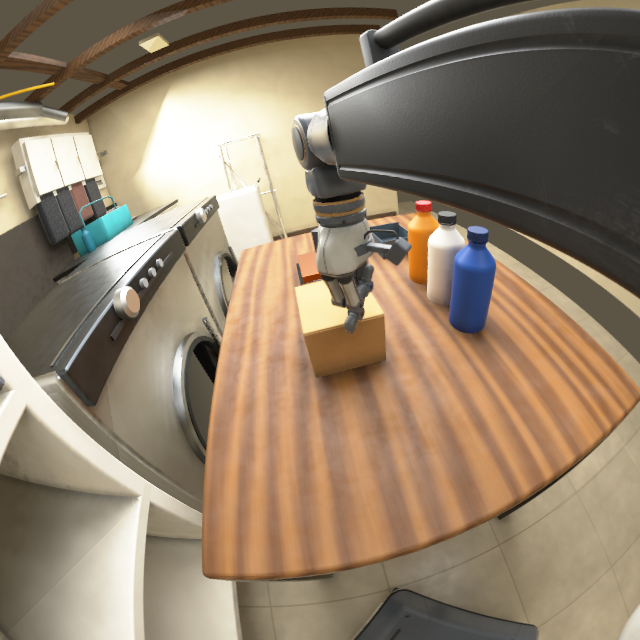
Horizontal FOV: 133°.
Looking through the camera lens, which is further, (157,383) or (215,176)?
(215,176)

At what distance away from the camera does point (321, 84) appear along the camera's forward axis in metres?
2.438

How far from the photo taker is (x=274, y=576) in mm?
225

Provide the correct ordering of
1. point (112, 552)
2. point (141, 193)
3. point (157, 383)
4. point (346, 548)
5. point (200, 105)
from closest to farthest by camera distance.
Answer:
point (346, 548), point (112, 552), point (157, 383), point (200, 105), point (141, 193)

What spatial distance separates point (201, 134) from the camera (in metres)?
2.563

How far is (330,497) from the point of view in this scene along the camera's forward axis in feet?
0.998

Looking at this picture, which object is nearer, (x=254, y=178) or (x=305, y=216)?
(x=254, y=178)

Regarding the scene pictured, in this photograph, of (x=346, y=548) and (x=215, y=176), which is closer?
(x=346, y=548)

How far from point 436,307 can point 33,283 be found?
2.763m

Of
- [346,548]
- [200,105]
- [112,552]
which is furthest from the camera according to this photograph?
[200,105]

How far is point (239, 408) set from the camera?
44.9 centimetres

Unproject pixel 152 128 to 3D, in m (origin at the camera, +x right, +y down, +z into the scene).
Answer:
(-2.049, -2.343, 2.351)

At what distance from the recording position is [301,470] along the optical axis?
34.2cm

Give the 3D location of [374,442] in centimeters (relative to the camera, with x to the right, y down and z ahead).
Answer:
(7.7, 17.3, 35.8)

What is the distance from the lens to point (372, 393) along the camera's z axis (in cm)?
42.8

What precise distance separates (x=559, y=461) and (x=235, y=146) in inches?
143.40

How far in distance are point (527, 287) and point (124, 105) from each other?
419.6 centimetres

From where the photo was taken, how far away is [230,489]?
329 mm

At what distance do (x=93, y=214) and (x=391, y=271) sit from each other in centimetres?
314.8

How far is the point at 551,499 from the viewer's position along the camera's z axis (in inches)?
27.15

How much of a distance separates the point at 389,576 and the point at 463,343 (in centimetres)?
91.8

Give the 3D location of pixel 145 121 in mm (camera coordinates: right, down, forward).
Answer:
(-2139, -2433, 2269)

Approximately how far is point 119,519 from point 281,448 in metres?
0.404
